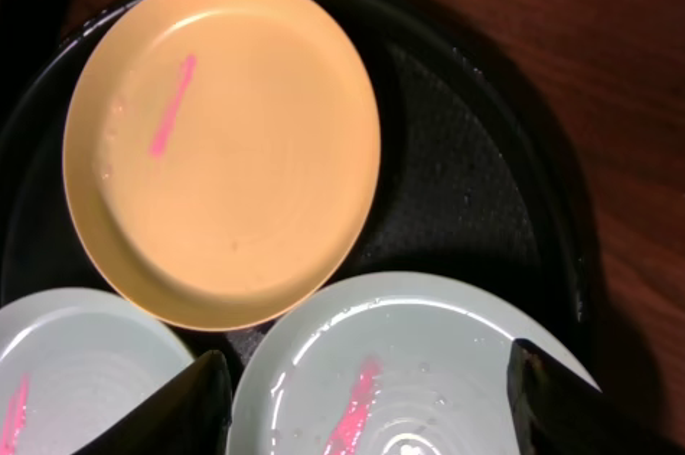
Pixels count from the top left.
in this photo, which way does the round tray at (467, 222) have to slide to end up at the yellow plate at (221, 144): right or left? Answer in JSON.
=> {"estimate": "left"}
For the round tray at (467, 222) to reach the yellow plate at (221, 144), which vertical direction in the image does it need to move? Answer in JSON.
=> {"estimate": "up"}
